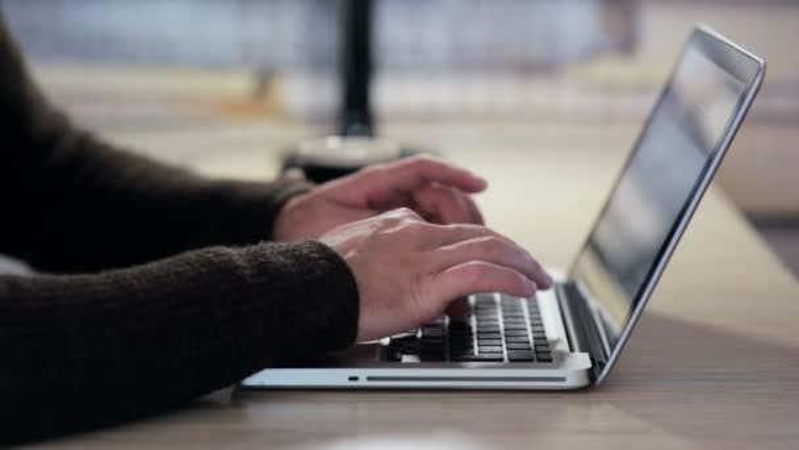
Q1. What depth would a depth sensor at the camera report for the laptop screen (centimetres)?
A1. 119.0 cm

